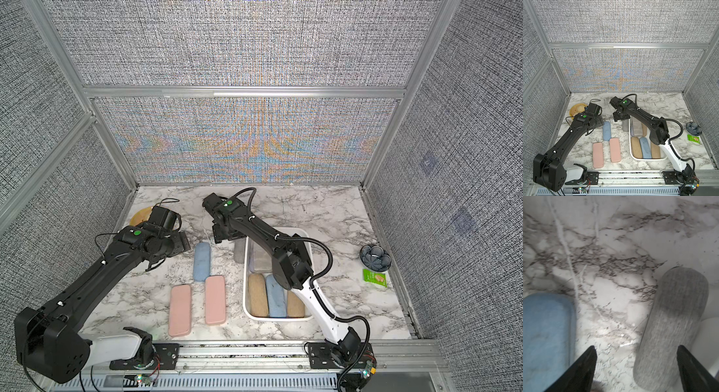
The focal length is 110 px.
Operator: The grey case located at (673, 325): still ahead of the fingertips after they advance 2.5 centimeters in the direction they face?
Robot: yes
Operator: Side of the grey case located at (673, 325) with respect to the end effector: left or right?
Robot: right
